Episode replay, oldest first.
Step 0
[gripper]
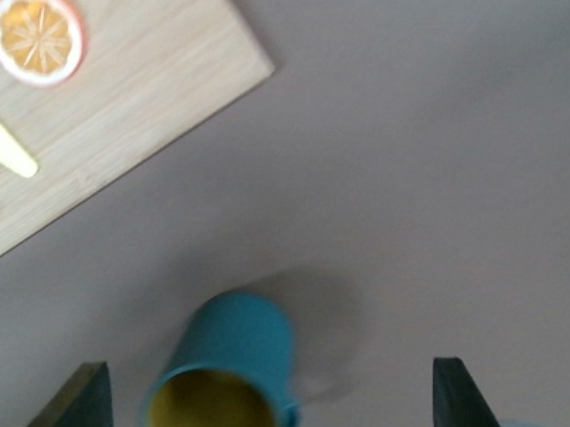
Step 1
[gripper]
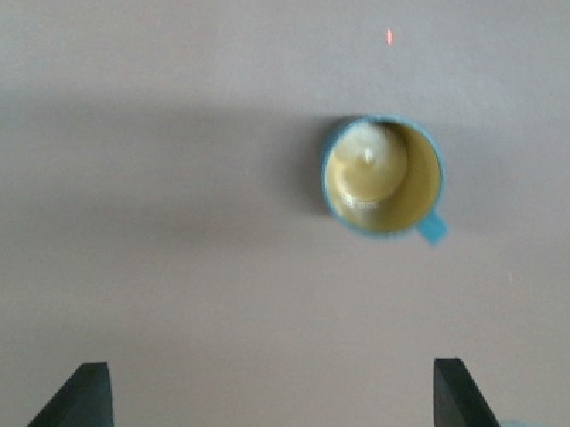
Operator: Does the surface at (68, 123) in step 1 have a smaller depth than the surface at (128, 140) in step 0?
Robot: No
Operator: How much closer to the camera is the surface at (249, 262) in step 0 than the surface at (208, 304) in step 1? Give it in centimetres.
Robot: 8.8
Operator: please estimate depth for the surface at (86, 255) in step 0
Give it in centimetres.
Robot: 39.0
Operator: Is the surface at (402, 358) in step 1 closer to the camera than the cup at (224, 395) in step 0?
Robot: No
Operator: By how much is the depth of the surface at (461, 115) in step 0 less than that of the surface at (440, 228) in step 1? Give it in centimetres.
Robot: 10.9
